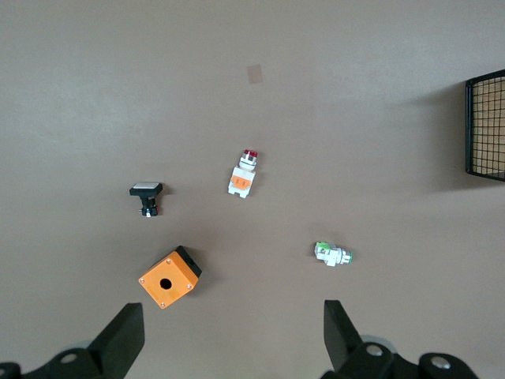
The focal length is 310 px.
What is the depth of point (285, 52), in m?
0.51
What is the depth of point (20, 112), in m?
0.56
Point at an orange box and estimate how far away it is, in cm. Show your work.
Location: (172, 278)
Opposite edges: (151, 295), (193, 261)
Apparent size = √((193 − 151)² + (295 − 261)²) = 54 px
Real size ≈ 9.3 cm
Depth = focal length × real size ÷ apparent size = 310 × 9.3 ÷ 54 = 53.4 cm
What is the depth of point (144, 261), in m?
0.60
